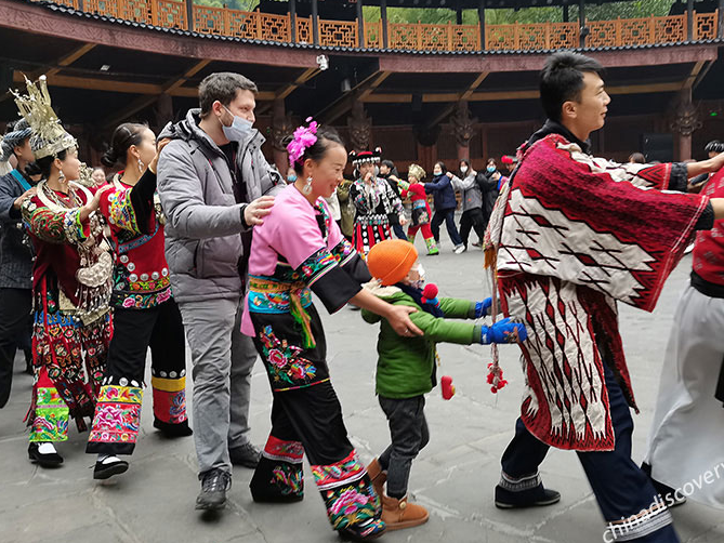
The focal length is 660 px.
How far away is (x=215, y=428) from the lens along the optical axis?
105 inches

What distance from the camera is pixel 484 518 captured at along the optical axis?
251 cm

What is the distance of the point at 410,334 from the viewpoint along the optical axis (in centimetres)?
229

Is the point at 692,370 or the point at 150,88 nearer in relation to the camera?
the point at 692,370

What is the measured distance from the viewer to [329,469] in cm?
241

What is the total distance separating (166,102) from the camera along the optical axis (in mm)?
14668

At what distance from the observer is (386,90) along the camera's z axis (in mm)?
17877

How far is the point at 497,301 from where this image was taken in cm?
250

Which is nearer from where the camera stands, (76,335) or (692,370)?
(692,370)

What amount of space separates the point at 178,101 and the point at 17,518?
14.8 meters

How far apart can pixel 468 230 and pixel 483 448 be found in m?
8.56

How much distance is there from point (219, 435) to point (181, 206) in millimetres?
940

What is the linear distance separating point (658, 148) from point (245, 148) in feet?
61.4

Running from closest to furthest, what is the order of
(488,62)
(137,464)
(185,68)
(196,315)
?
(196,315)
(137,464)
(185,68)
(488,62)

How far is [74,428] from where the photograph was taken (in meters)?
3.83

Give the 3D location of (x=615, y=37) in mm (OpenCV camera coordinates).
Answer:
(6807, -6301, 17658)

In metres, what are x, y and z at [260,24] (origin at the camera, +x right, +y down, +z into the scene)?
(-2.27, -5.51, 14.60)

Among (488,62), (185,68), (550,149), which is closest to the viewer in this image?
(550,149)

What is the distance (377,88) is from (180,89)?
17.4 ft

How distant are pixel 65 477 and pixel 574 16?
3627 centimetres

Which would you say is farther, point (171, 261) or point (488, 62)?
point (488, 62)

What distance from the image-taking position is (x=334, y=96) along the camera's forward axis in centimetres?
1745

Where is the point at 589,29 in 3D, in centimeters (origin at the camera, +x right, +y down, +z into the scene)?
(606, -645, 1752)
